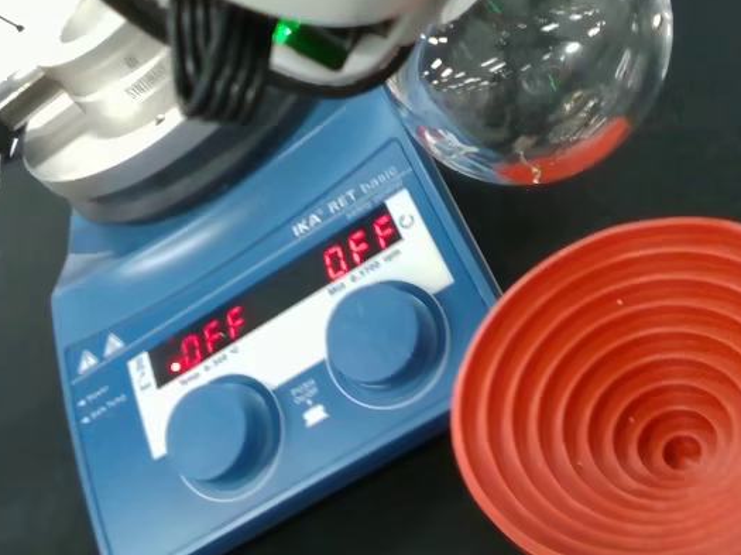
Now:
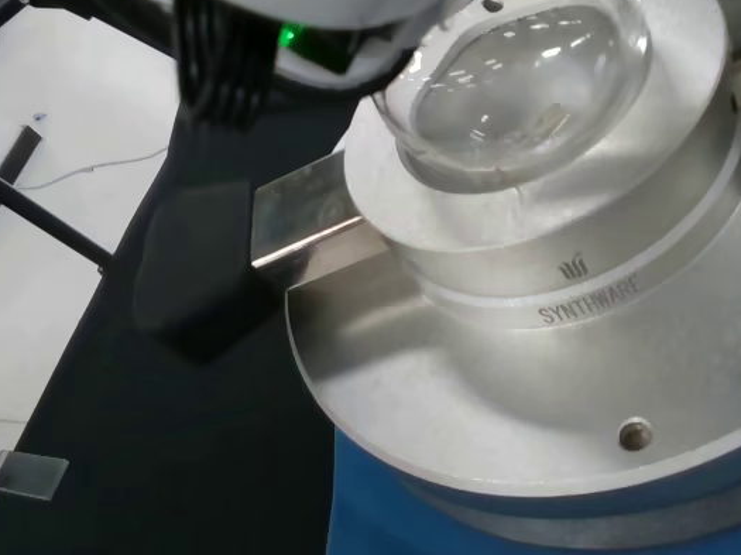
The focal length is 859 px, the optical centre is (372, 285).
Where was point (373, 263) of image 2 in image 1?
[63, 111]
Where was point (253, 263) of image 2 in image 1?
out of view
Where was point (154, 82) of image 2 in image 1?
hidden
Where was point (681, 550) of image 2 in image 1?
[216, 195]
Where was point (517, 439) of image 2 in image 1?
[118, 144]
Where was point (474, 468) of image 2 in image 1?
[100, 162]
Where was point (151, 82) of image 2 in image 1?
hidden
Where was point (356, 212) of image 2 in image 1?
[40, 72]
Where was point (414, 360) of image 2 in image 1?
[79, 139]
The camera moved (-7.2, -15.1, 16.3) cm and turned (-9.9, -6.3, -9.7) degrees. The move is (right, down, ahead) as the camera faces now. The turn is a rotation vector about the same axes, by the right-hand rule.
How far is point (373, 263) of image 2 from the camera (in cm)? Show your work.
Same point in image 1: (63, 111)
Lens distortion: small
With the camera's turn undone = (63, 111) rotated by (9.9, 6.3, 9.7) degrees = (198, -86)
Disparity in y = -86 - 263 = -349 px
Pixels from centre = -86 - 285 = -371 px
Depth = (focal length · move down - pixels from centre · move ahead) / disparity = (859 · (-15.1) - (-371) · 16.3) / (-349) = (-12970.9 - (-6047.3)) / (-349) = -6923.6 / (-349) = 19.8 cm
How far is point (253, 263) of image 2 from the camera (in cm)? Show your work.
Same point in image 1: out of view, so can't triangulate
Depth by eye ≈ 19.0 cm
